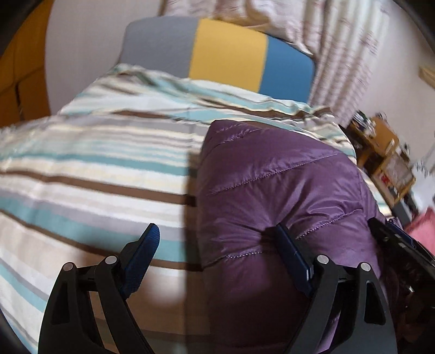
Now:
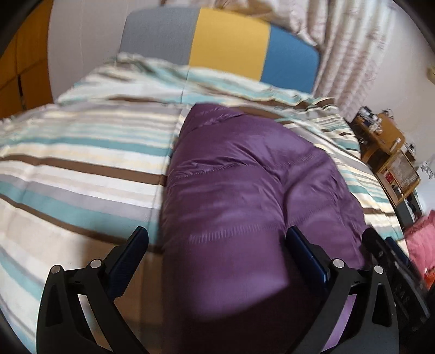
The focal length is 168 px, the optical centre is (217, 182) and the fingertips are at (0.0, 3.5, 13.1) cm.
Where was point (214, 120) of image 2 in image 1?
[235, 136]
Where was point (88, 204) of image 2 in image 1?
[114, 227]
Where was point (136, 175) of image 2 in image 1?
[160, 195]
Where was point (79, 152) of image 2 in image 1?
[96, 171]
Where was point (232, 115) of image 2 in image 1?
[252, 130]
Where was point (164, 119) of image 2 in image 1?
[178, 136]
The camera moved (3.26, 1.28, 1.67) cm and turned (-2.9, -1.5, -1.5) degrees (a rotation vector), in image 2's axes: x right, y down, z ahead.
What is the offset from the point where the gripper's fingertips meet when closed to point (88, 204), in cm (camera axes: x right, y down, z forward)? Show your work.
Same point in image 1: (114, 227)
Lens distortion: too large to triangulate
Estimated depth: about 14.6 cm
Right of the camera: about -14.5 cm
Down from the camera: about 2.4 cm
From the fingertips = (right, down, depth) - fingertips = (-14.5, 2.4, 14.6) - (0.0, 3.5, 13.1) = (-14.5, -1.1, 1.5) cm
Between the fingers? no
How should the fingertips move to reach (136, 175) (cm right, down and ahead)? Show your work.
Same point in image 1: (160, 195)
Lens distortion: too large to triangulate
Estimated depth: about 18.9 cm
Right of the camera: about -9.9 cm
Down from the camera: about -0.9 cm
From the fingertips = (right, down, depth) - fingertips = (-9.9, -0.9, 18.9) - (0.0, 3.5, 13.1) = (-9.9, -4.4, 5.8) cm
Between the fingers? no
